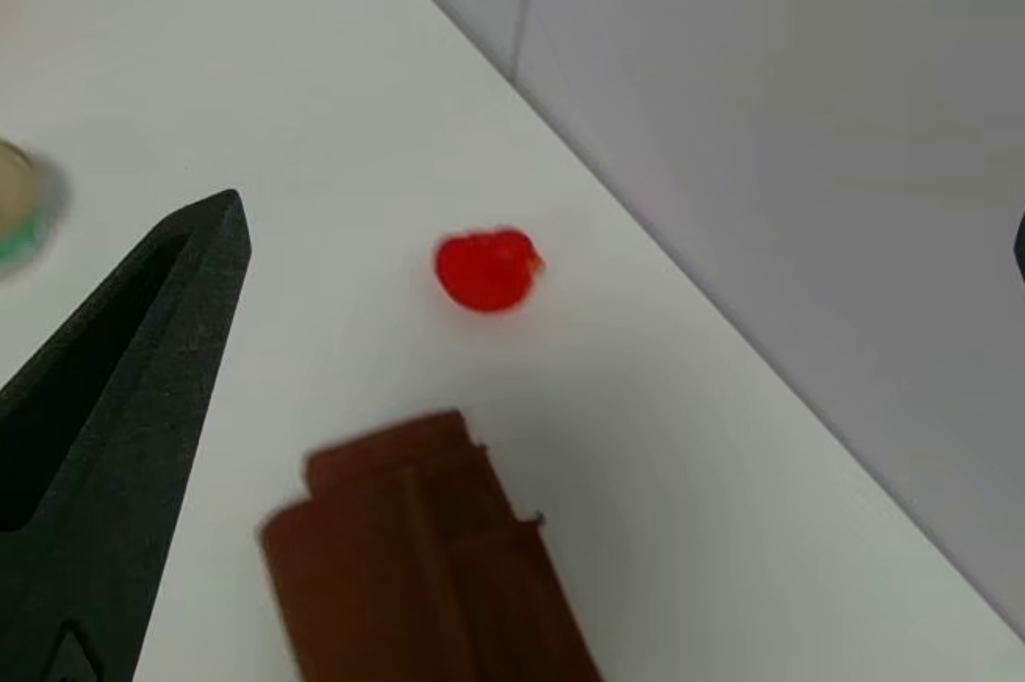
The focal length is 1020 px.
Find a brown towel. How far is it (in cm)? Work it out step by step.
Position in the image: (456, 635)
Edge pixels: (300, 675), (563, 593)
Apparent size = √((563 - 300)² + (675 - 593)²) = 275 px
Physical size ≈ 10.1 cm
Distance from the camera = focal length × physical size / apparent size = 1020 × 10.1 / 275 = 37.5 cm
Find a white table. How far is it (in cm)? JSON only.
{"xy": [784, 635], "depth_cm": 43.9}
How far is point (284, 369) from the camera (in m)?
0.48
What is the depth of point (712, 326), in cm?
52.8
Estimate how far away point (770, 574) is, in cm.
45.5
